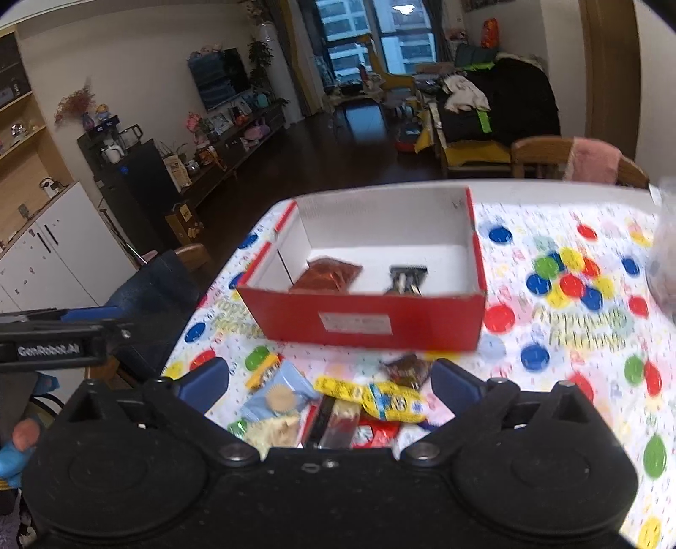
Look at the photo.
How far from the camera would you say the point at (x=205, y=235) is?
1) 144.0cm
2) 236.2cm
2
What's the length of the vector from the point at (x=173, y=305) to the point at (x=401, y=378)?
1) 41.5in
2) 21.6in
2
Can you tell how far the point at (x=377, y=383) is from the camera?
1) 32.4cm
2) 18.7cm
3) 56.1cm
1
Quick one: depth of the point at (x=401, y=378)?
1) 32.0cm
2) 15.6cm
1
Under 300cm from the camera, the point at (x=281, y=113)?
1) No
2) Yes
1
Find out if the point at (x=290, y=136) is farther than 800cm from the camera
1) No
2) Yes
1
